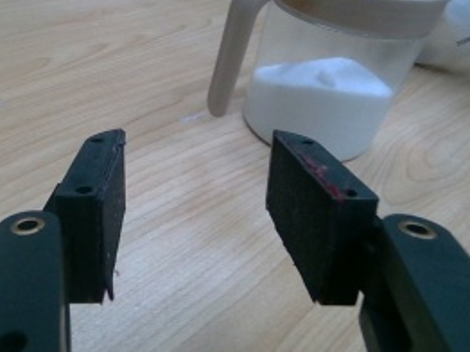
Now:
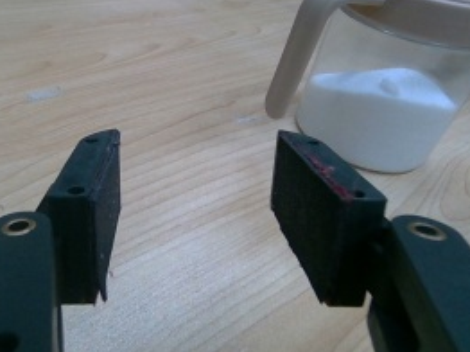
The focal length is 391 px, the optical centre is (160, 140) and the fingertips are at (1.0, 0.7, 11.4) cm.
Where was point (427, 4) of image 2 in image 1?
out of view
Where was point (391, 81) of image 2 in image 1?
[328, 72]
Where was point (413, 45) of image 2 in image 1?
[345, 36]
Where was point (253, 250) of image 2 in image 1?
[206, 248]
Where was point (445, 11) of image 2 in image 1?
[370, 2]
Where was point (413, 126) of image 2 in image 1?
[352, 115]
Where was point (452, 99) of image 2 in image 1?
[388, 86]
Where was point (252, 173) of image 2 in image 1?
[198, 173]
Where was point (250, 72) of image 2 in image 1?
[198, 67]
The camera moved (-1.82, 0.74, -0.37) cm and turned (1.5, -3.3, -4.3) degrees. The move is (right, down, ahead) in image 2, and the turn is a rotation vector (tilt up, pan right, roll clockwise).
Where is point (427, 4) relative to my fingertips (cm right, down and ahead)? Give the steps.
Same point in image 1: out of view, so can't triangulate
Depth by eye ≈ 16.2 cm
Right of the camera ≈ 11.2 cm
Down from the camera ≈ -5.7 cm
From the fingertips = (right, down, depth) - fingertips = (11.2, -5.7, 16.2) - (1.0, 0.7, 11.4) = (10.2, -6.4, 4.8) cm
Between the fingers? no
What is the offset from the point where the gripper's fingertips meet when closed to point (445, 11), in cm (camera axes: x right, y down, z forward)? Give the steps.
Same point in image 1: (370, 2)
Lens distortion: small
Without the rotation = (370, 2) rotated by (-1.5, 3.3, 4.3) degrees = (408, 26)
Parallax in x = 408 - 445 = -37 px
Pixels from centre = 408 - 160 = 248 px
Depth = (focal length × move right - pixels from centre × move ahead) / parallax = (391 × (-1.82) - 248 × (-0.37)) / (-37) = (-711.62 - (-91.76)) / (-37) = -619.86 / (-37) = 16.8 cm
Right of the camera ≈ 12.4 cm
Down from the camera ≈ -5.6 cm
From the fingertips = (right, down, depth) - fingertips = (12.4, -5.6, 16.8) - (1.0, 0.7, 11.4) = (11.4, -6.3, 5.4) cm
Between the fingers? no
